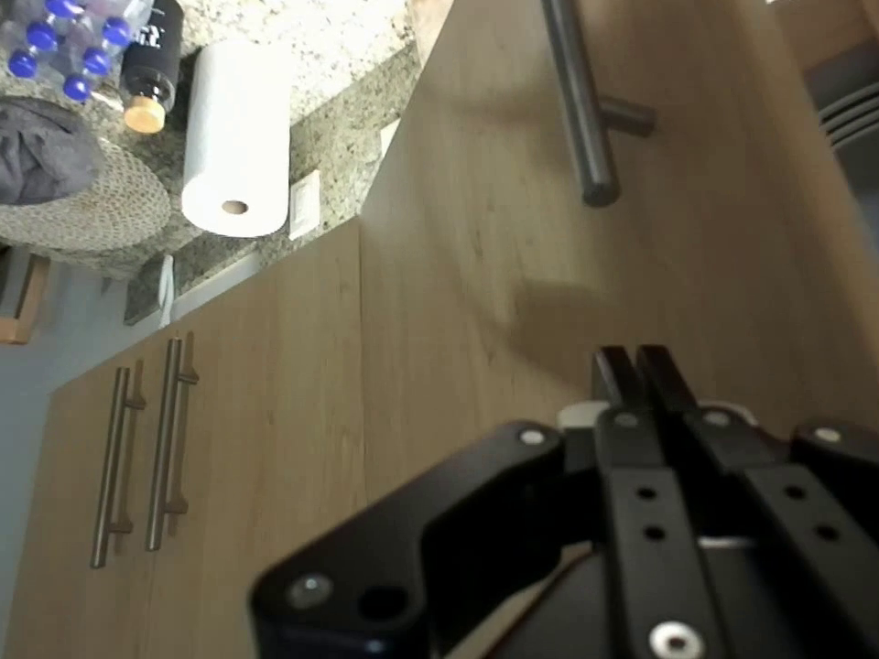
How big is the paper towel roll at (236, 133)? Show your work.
Actual span: about 31.5 cm
Edge pixels: (235, 236), (237, 40)
Apparent span = sqrt((237 - 235)^2 + (236 - 40)^2) = 196 px
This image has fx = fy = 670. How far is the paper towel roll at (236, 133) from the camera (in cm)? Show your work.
Depth = focal length * actual span / apparent span = 670 * 31.5 / 196 = 107.7 cm
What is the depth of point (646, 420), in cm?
13.0
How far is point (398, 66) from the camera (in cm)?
111.4
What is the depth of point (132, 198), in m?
1.203
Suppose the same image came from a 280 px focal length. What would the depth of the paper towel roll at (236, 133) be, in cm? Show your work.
Depth = focal length * actual span / apparent span = 280 * 31.5 / 196 = 45.0 cm
